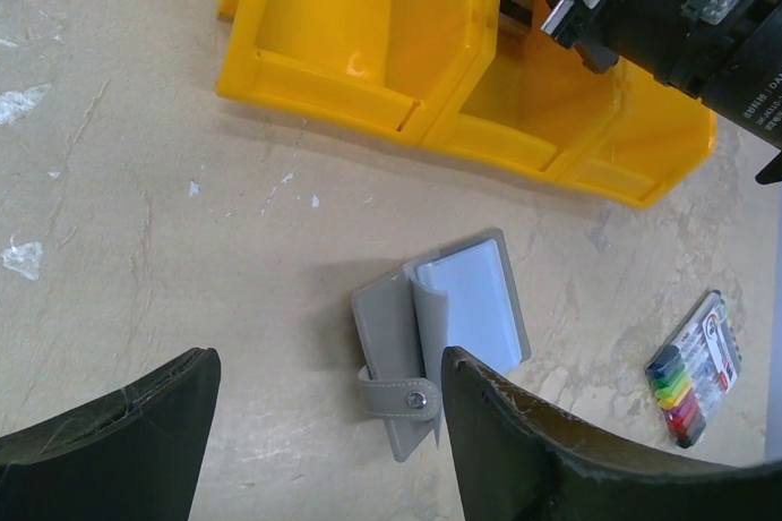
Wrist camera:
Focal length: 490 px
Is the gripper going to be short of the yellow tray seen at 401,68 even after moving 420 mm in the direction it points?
nope
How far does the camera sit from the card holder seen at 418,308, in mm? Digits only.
287
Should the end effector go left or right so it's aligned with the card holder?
right
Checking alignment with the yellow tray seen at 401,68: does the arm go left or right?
right
